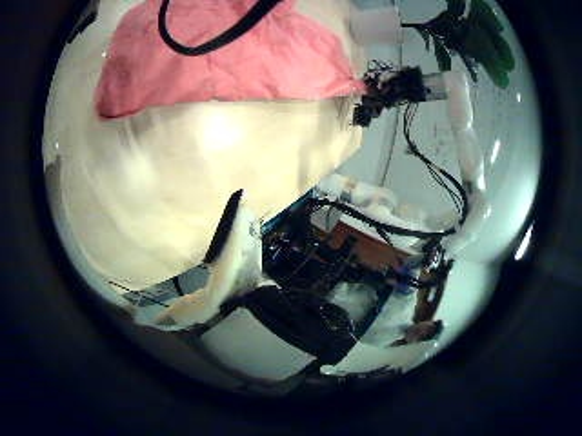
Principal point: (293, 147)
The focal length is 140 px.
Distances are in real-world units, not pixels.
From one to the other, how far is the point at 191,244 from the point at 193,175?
0.160 metres

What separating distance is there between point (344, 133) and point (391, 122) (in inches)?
28.39

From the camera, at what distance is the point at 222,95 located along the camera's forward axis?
0.599ft

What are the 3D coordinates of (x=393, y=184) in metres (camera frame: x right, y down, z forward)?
(0.961, 0.356, 1.106)

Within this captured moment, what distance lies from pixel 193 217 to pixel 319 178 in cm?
40.5

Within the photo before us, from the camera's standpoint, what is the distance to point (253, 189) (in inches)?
11.49

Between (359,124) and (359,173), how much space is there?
1081 millimetres

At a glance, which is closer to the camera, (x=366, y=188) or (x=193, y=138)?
(x=193, y=138)

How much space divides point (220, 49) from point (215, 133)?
129mm

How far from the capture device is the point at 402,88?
0.265 metres

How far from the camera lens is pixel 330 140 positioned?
48.2 cm

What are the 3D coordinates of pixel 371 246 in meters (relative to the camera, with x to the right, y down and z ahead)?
(0.903, 1.137, 1.216)

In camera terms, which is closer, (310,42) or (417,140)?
(310,42)

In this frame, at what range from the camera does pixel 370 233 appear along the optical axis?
4.340 ft

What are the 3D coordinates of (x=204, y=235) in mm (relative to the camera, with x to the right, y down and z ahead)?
(-183, 182, 221)

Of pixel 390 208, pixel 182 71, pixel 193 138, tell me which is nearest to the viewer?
pixel 182 71

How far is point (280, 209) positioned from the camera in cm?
38.0

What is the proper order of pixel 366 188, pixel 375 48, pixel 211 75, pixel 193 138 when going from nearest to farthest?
pixel 211 75 < pixel 193 138 < pixel 366 188 < pixel 375 48

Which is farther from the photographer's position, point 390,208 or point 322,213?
point 322,213

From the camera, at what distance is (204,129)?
0.193 metres

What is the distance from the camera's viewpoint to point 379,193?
1.356 ft

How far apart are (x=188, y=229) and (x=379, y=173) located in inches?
56.29

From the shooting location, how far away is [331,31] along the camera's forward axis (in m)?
0.349
